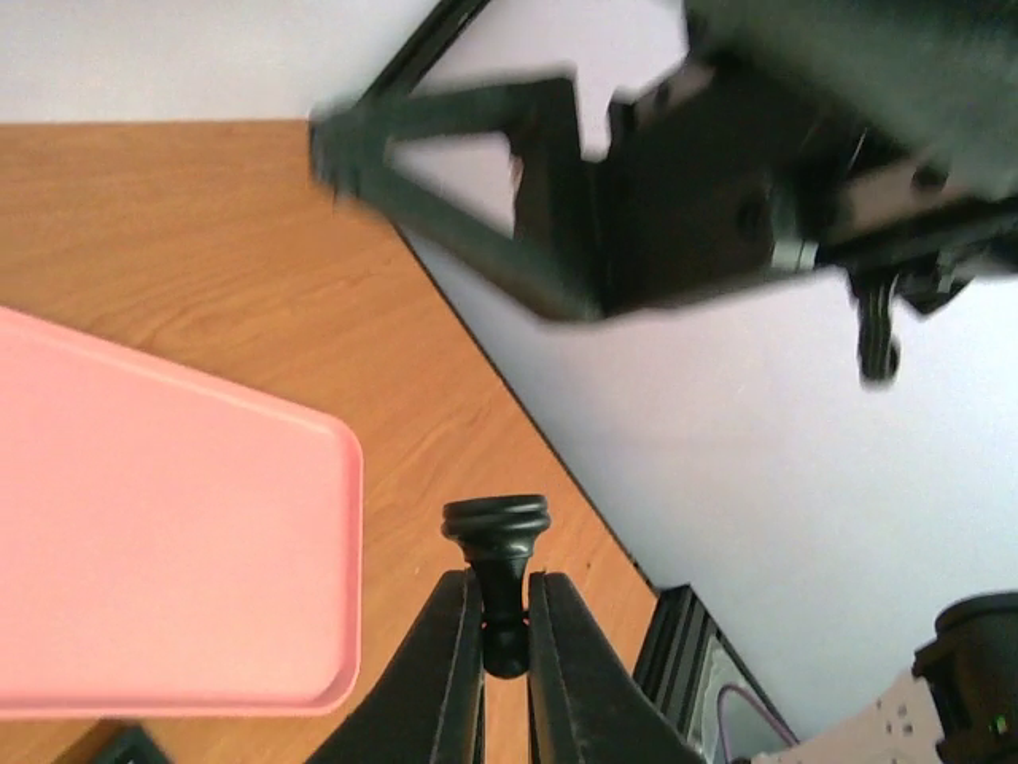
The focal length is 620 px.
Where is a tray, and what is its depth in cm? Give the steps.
Location: (182, 505)
Opposite edges: (181, 368), (181, 713)
Span in pixels = 713 - 368 = 345 px
True span ≈ 22.4 cm
Distance = focal length × true span / span in pixels = 620 × 22.4 / 345 = 40.3 cm
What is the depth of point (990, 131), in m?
0.08
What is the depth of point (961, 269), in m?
0.16
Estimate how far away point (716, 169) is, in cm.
14.3
